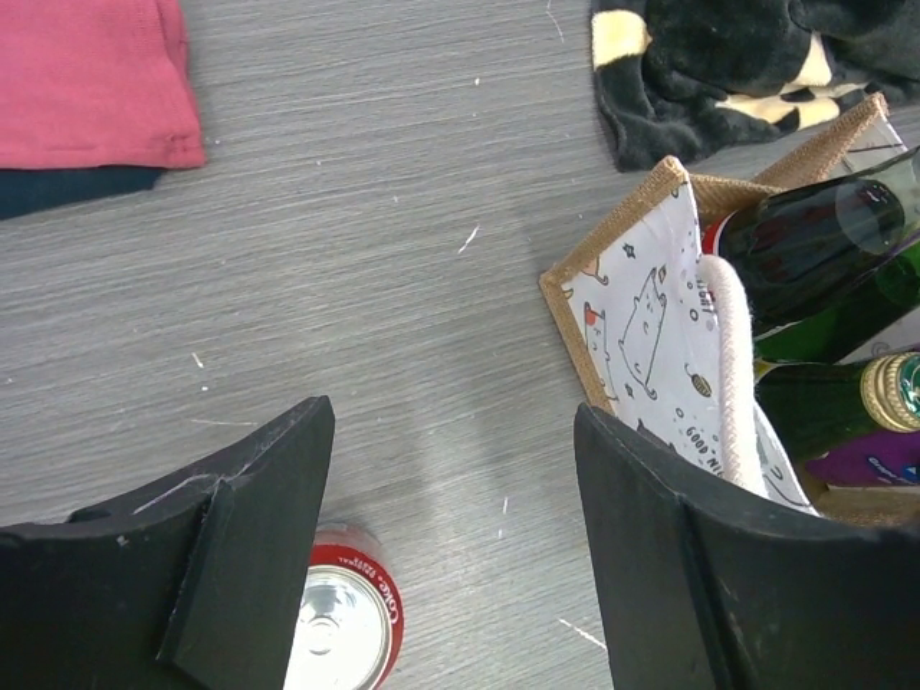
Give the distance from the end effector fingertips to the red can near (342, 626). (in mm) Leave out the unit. 119
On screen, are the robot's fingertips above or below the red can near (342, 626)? above
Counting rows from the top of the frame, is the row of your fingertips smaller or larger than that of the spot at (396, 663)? smaller
